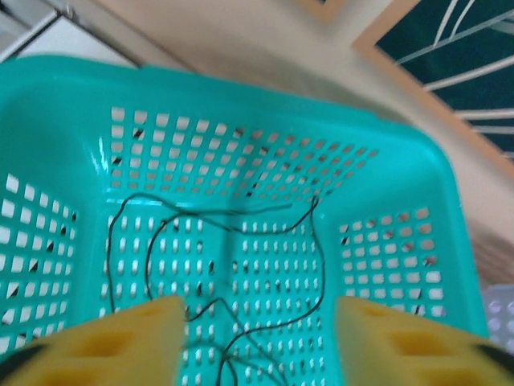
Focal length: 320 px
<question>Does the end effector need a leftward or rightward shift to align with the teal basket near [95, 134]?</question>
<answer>left</answer>
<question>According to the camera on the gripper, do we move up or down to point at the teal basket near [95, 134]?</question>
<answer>up</answer>
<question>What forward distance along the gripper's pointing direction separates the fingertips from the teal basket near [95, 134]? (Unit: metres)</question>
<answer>0.087</answer>
